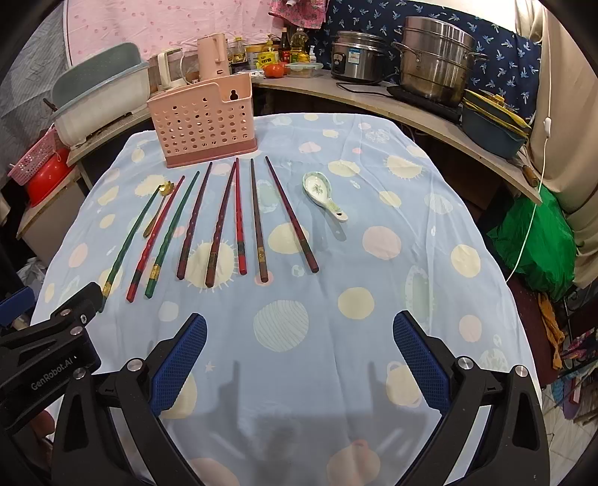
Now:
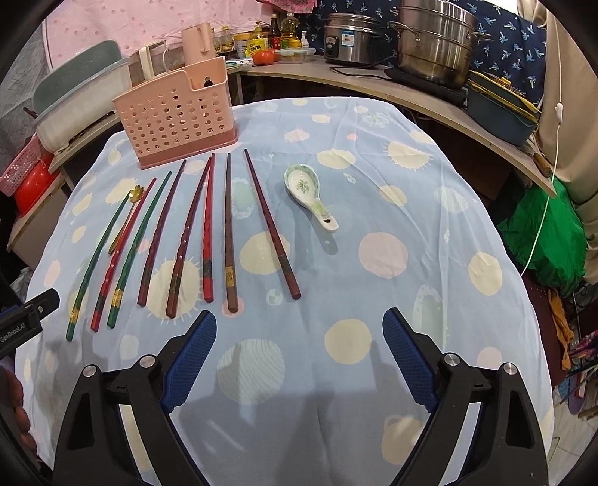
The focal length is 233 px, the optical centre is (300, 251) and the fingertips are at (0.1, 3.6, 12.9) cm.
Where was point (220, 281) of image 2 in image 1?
[252, 259]
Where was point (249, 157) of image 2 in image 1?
[270, 164]
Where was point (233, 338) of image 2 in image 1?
[266, 300]
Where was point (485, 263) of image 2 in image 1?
[465, 252]
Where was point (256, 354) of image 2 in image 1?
[286, 311]
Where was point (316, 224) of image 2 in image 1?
[329, 218]
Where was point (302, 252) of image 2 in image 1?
[319, 239]
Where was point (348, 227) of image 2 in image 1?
[355, 221]
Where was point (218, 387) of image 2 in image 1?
[254, 337]
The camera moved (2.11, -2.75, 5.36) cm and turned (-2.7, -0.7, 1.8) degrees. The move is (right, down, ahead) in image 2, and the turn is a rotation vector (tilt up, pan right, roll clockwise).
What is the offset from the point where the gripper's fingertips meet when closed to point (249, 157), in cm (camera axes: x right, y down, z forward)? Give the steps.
In image 1: (270, 164)
Lens distortion: too large to triangulate
Depth by eye ≈ 29.8 cm
Right of the camera ≈ -7.1 cm
Down from the camera ≈ -13.0 cm
Offset = (right, down, depth) - fingertips = (-7.1, -13.0, 29.8) - (0.1, 3.6, 12.9) = (-7.2, -16.6, 16.9) cm
Would the fingertips close on that exact spot? no
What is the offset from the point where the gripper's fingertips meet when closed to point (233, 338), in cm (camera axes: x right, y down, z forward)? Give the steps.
In image 1: (266, 300)
Lens distortion: too large to triangulate
Depth by eye ≈ 15.8 cm
Right of the camera ≈ -5.0 cm
Down from the camera ≈ 6.4 cm
Offset = (right, down, depth) - fingertips = (-5.0, 6.4, 15.8) - (0.1, 3.6, 12.9) = (-5.1, 2.8, 2.9) cm
Would the fingertips close on that exact spot? no
